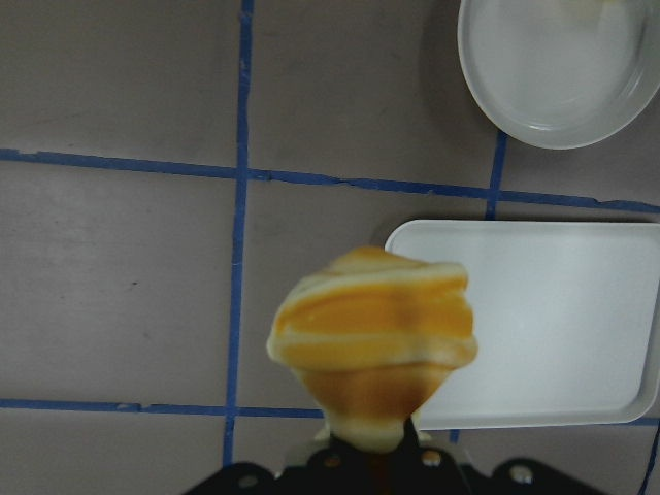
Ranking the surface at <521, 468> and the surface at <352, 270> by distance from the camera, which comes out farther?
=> surface at <352, 270>
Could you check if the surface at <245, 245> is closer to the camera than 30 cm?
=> No.
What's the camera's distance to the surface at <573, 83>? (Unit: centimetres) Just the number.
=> 43.8
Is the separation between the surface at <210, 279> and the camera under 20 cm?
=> No.
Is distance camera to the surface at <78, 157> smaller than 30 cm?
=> No.
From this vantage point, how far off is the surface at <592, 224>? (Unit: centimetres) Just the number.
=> 46.3
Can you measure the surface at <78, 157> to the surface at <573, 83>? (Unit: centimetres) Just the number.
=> 44.8
